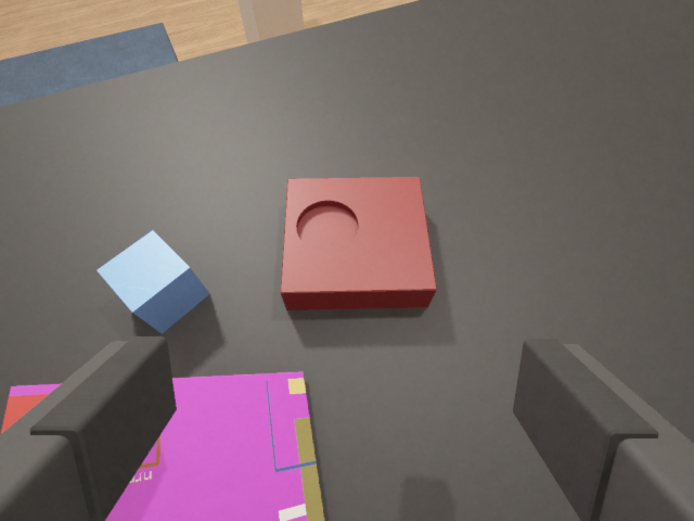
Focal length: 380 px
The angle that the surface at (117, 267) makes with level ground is 0°.
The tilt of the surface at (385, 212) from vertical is 90°.
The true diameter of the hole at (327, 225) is 0.032 metres.
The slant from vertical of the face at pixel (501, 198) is 90°.
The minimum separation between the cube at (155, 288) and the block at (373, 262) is 0.042 metres.
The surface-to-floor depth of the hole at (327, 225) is 0.005 metres.
